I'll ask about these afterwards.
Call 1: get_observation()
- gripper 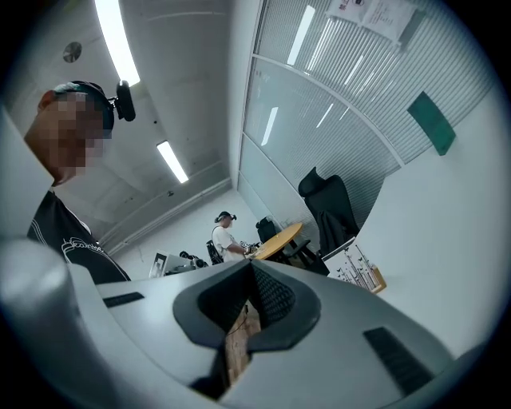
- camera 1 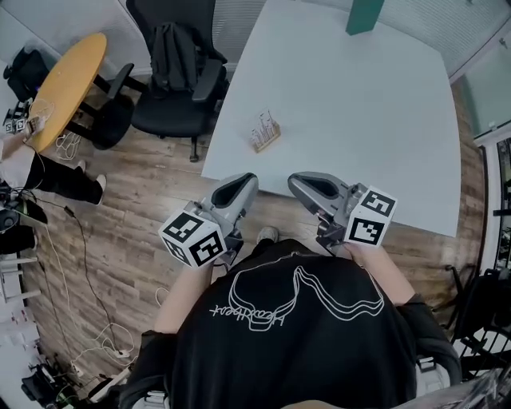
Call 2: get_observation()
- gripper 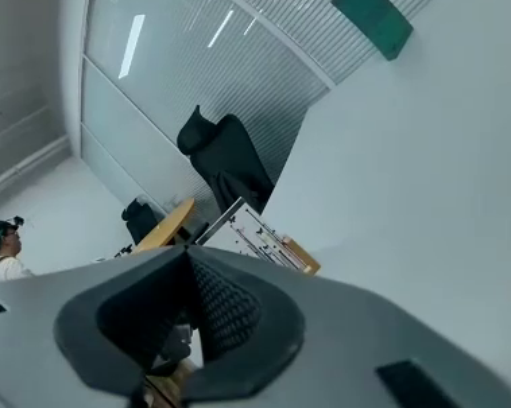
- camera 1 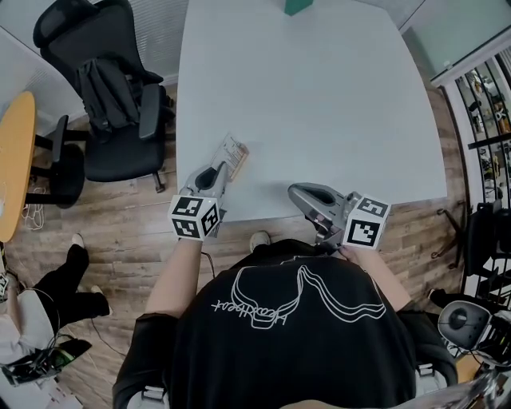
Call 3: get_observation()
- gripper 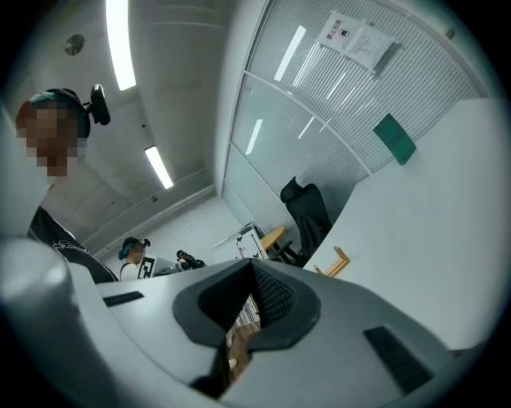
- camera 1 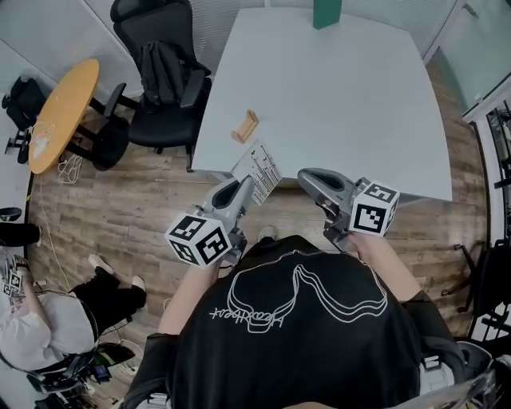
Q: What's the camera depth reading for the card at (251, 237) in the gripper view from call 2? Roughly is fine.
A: Around 0.3 m.
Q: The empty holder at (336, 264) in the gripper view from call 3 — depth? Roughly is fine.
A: I'd say 0.3 m.
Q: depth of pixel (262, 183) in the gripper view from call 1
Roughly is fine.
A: It's roughly 2.2 m from the lens.
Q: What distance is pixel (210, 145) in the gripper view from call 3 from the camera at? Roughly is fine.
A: 2.5 m.
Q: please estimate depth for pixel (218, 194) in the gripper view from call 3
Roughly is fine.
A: 3.9 m from the camera.
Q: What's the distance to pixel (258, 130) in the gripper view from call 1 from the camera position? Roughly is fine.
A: Roughly 1.5 m from the viewpoint.
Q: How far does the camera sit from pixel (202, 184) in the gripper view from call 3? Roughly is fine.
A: Roughly 3.8 m from the viewpoint.
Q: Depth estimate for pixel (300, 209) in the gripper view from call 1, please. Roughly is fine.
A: The camera is 1.7 m from pixel (300, 209) in the gripper view from call 1.
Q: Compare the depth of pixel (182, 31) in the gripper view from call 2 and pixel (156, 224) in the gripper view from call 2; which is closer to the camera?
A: The nearer one is pixel (182, 31) in the gripper view from call 2.
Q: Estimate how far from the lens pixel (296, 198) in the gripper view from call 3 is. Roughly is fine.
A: 1.2 m.
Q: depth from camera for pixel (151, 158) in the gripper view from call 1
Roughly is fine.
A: Maybe 2.3 m.
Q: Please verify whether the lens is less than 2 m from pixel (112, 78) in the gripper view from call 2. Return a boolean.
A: True
